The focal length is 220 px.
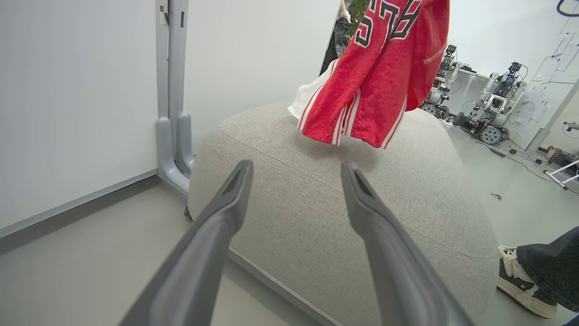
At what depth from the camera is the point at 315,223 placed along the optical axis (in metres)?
0.327

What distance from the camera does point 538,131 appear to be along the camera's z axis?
8.816 feet

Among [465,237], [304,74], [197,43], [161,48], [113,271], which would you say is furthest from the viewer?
[304,74]

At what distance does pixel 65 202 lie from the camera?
1.505 ft

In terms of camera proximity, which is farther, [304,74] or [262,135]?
[304,74]

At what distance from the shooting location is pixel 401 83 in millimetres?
321

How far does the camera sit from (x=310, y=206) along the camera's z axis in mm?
331

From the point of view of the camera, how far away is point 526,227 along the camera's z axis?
1.233 metres

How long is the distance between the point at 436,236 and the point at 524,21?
415.6cm

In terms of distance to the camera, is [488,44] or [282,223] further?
[488,44]

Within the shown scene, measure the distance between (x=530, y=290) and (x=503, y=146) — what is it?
310.3 centimetres

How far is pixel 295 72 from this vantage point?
113.4 centimetres

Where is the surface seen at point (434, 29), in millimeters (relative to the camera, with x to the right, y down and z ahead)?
(197, -173, 296)

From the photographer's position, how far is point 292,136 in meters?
0.405

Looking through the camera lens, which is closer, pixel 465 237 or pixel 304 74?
pixel 465 237

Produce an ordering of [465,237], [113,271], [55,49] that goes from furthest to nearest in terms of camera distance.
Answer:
1. [113,271]
2. [55,49]
3. [465,237]

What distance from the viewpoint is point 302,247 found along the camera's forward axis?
342 mm

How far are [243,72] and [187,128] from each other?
0.291m

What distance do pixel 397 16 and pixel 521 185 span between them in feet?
8.059

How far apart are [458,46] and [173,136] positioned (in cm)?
408.1

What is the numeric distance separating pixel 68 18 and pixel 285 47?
0.744 metres

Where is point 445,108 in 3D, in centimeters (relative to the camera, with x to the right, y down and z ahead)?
(219.8, -66.7, 309.6)

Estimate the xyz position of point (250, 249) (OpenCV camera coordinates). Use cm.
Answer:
(-7.3, 17.2, 40.2)
